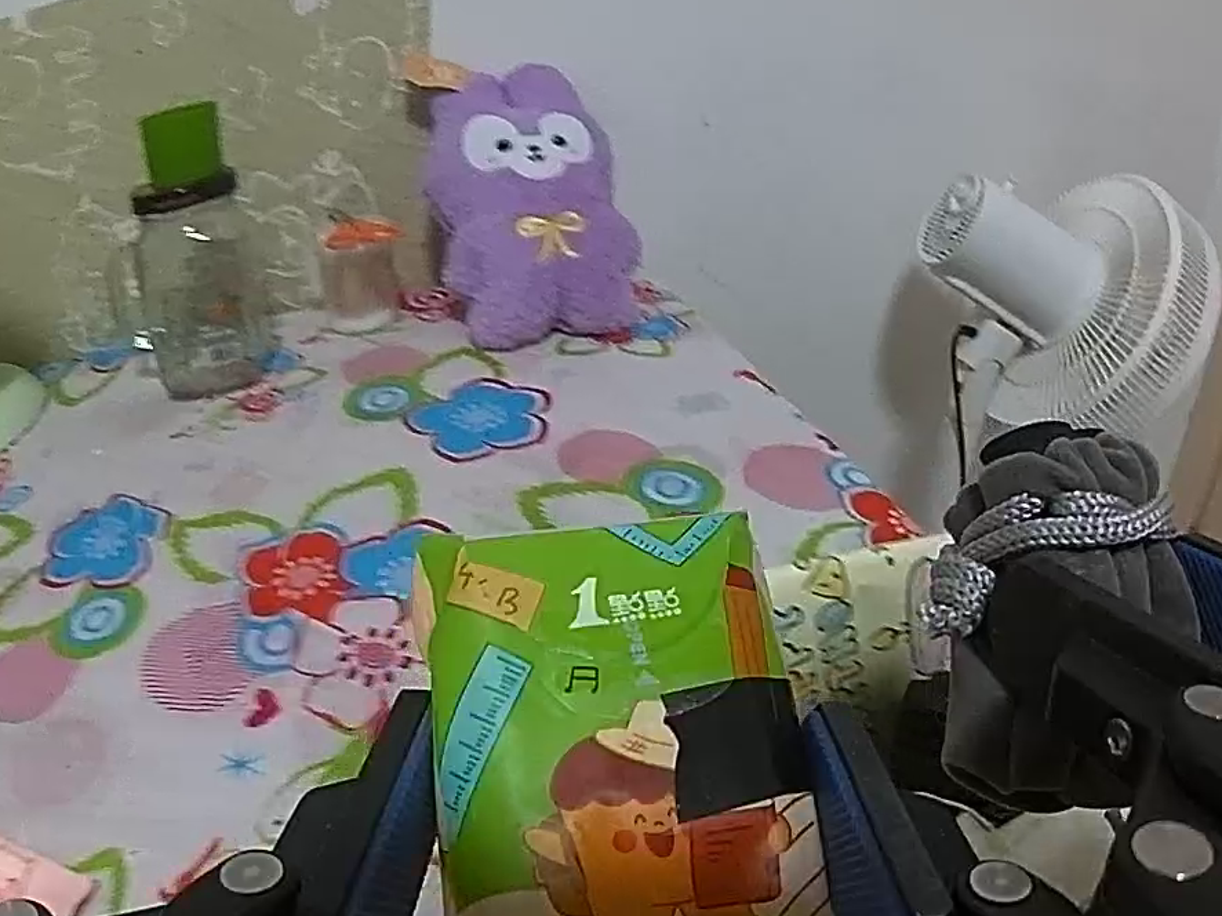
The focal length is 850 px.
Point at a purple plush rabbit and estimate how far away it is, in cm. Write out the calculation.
Pixel: (544, 249)
Endpoints: (444, 225), (611, 187)
Apparent size = √((611 − 444)² + (225 − 187)²) = 171 px
Real size ≈ 11.9 cm
Distance from the camera = focal length × real size ÷ apparent size = 850 × 11.9 ÷ 171 = 59.2 cm
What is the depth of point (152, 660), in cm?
31.3
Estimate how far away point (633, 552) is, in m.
0.124
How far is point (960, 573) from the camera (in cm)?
12.5
